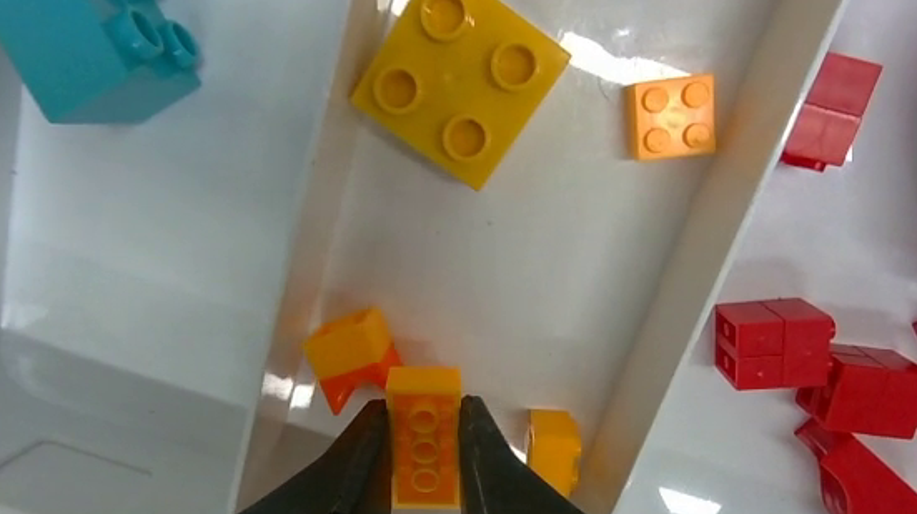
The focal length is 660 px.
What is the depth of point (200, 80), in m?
0.148
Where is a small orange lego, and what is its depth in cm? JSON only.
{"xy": [671, 110], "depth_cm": 13.5}
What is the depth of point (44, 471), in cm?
15.3
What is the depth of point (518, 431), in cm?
17.1
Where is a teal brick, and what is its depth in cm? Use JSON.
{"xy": [99, 55], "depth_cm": 11.8}
